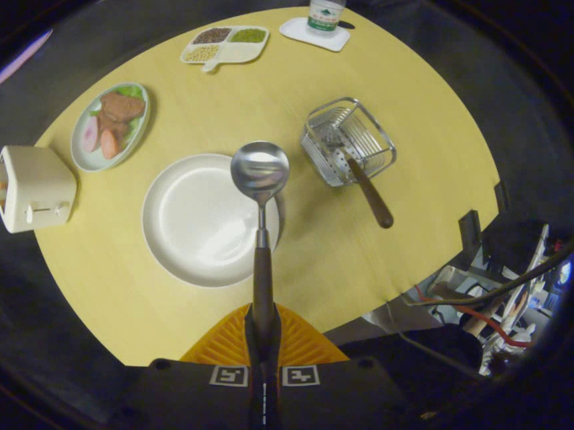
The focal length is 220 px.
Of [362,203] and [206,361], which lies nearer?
[206,361]

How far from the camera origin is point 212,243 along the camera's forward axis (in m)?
0.301

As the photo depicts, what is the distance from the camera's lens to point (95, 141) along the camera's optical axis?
0.858 feet

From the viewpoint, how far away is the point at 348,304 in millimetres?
322

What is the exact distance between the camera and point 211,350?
78 mm

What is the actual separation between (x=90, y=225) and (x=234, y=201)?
0.304 meters

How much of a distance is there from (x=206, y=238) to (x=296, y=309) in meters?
0.190

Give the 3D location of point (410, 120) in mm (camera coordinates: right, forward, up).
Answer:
(231, 316, 200)

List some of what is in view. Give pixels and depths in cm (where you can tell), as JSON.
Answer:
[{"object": "divided tray", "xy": [225, 44]}, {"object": "yellow table", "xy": [327, 243], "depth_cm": 31.4}]

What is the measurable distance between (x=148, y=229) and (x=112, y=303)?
24.2cm

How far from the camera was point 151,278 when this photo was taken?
1.005ft

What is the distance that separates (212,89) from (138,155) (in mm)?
182

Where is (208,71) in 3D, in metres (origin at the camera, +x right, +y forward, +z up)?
(-0.128, 0.287, 0.298)

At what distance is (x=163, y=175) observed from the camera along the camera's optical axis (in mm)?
269

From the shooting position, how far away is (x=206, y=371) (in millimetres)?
55

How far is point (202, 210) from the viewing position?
297 mm

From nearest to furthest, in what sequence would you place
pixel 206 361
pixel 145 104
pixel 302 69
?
pixel 206 361
pixel 145 104
pixel 302 69
